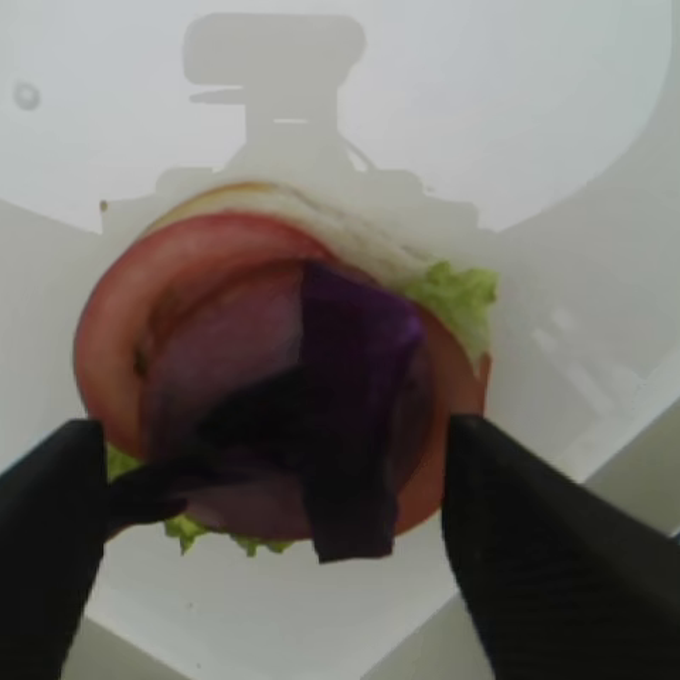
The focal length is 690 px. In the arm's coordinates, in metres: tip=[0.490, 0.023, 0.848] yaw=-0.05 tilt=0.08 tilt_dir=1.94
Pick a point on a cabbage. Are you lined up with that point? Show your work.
Cabbage: pixel (340, 411)
Going straight down, the gripper lands at: (277, 445)
Error right in the picture ~ 0.012 m
Error up in the picture ~ 0.009 m
Picture right, in the arm's axes = (cos(yaw), sin(yaw)) = (cos(-0.05), sin(-0.05)) = (0.999, -0.050)
Picture up, in the arm's axes = (-sin(yaw), cos(yaw)) = (0.050, 0.999)
Move = error right * picture right + error up * picture up = 0.012 * (0.999, -0.050) + 0.009 * (0.050, 0.999) = (0.012, 0.008) m
New position = tip + move = (0.490, 0.023) + (0.012, 0.008) = (0.502, 0.031) m
Distance to move = sqrt(0.012**2 + 0.008**2) = 0.014 m
Lined up (within 0.02 m)? 0.014 < 0.02, so yes
